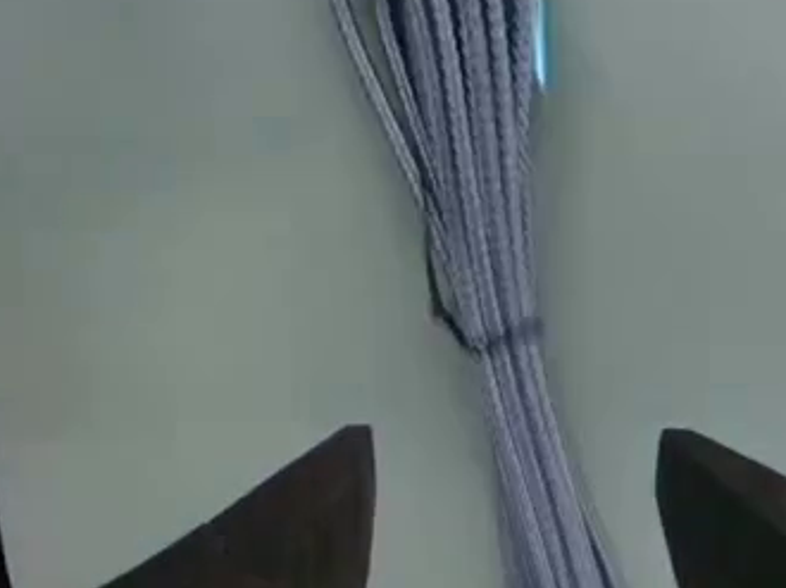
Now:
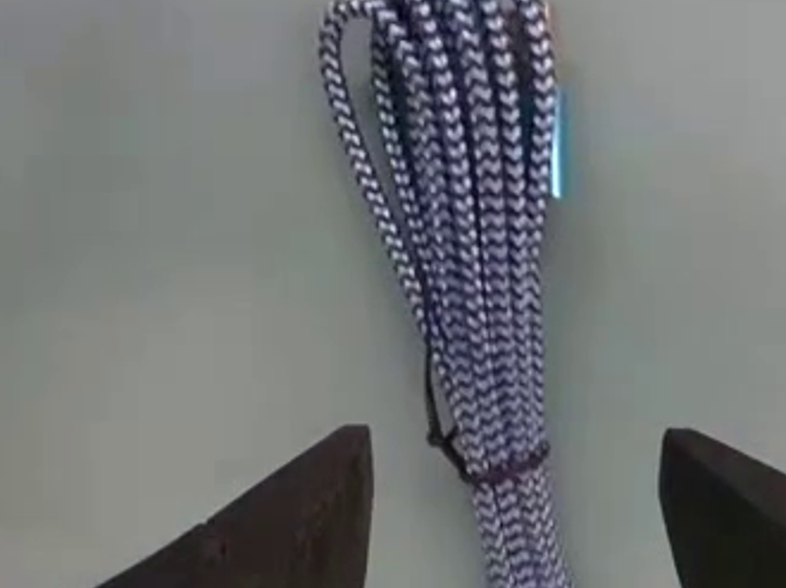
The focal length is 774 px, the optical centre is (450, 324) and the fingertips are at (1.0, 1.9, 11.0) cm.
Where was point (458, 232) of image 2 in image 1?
[451, 125]
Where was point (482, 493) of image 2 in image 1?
[482, 366]
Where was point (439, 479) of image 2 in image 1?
[444, 347]
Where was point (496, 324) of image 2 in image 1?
[489, 210]
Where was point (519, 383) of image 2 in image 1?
[511, 266]
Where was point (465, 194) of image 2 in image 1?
[457, 89]
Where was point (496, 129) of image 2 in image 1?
[482, 27]
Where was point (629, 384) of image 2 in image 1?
[616, 251]
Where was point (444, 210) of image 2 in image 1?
[438, 105]
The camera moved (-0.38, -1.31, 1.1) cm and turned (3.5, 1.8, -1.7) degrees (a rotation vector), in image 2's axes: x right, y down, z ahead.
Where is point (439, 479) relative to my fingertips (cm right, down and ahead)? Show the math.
Same point in image 1: (444, 347)
Lens distortion: small
With the camera's turn undone = (444, 347) rotated by (-3.5, -1.8, 1.7) degrees = (418, 394)
Disparity in y = 394 - 479 = -85 px
Pixels from centre = 394 - 324 = 70 px
Depth = (focal length × move down - pixels from centre × move ahead) / disparity = (774 × (-1.31) - 70 × 1.1) / (-85) = (-1013.94 - 77) / (-85) = -1090.94 / (-85) = 12.8 cm
Right of the camera = (x - centre x) × depth / focal length = (439 - 450) × 12.8 / 774 = -0.2 cm
Down from the camera = (y - centre y) × depth / focal length = (479 - 324) × 12.8 / 774 = 2.6 cm
From the fingertips = (right, down, depth) - fingertips = (-0.2, 2.6, 12.8) - (1.0, 1.9, 11.0) = (-1.2, 0.7, 1.8) cm
If I closed now, would that point be between the fingertips? no
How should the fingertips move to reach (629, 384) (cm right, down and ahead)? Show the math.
Same point in image 1: (616, 251)
Lens distortion: small
With the camera's turn undone = (616, 251) rotated by (-3.5, -1.8, 1.7) degrees = (592, 303)
Disparity in y = 303 - 384 = -81 px
Pixels from centre = 303 - 324 = -21 px
Depth = (focal length × move down - pixels from centre × move ahead) / disparity = (774 × (-1.31) - (-21) × 1.1) / (-81) = (-1013.94 - (-23.1)) / (-81) = -990.84 / (-81) = 12.2 cm
Right of the camera = (x - centre x) × depth / focal length = (629 - 450) × 12.2 / 774 = 2.8 cm
Down from the camera = (y - centre y) × depth / focal length = (384 - 324) × 12.2 / 774 = 0.9 cm
From the fingertips = (right, down, depth) - fingertips = (2.8, 0.9, 12.2) - (1.0, 1.9, 11.0) = (1.8, -1.0, 1.2) cm
If I closed now, would that point be between the fingertips? no
